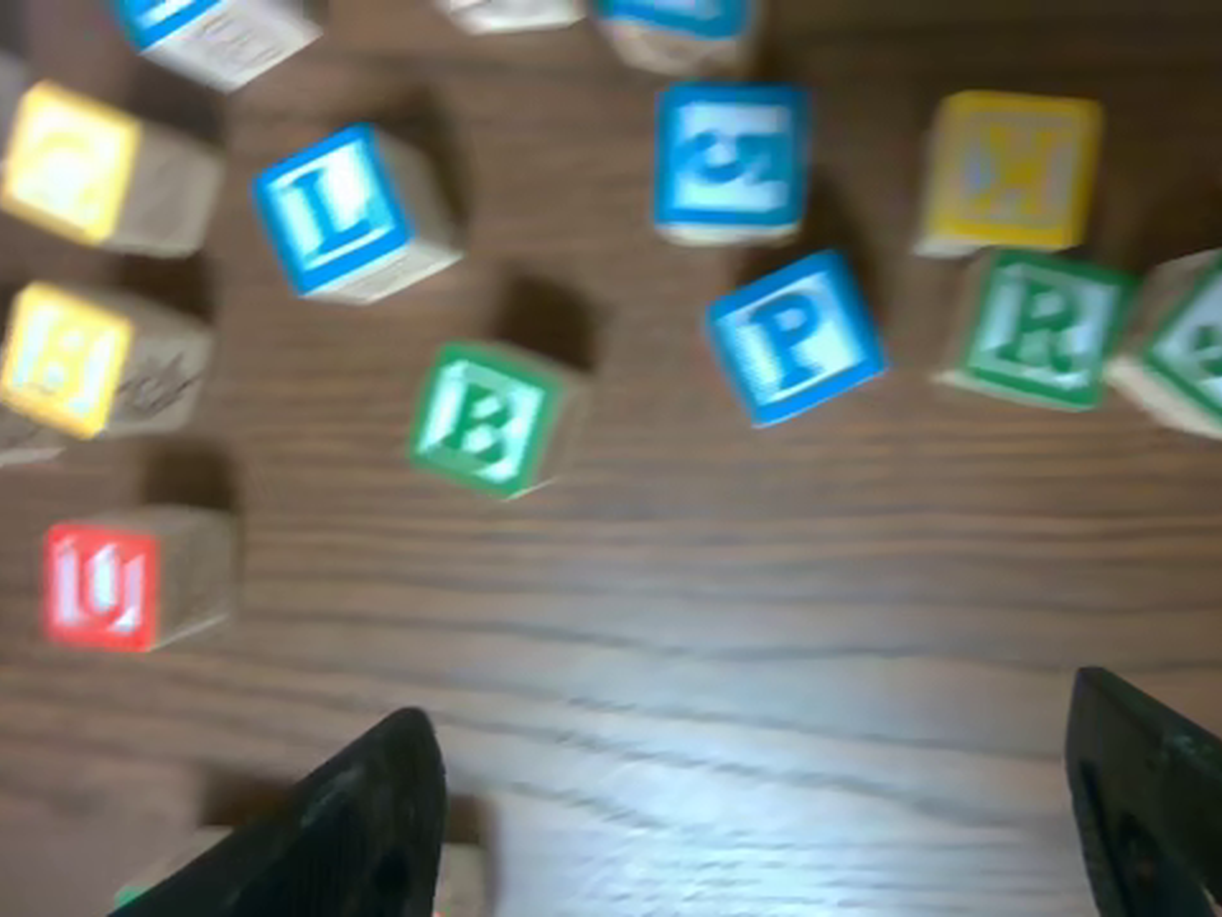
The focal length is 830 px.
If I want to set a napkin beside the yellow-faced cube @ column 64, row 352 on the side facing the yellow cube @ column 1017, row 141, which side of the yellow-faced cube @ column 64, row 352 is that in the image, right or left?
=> right
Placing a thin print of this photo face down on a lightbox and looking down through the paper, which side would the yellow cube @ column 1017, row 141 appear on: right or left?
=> left
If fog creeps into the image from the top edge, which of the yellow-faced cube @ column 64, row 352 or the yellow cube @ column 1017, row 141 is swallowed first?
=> the yellow cube
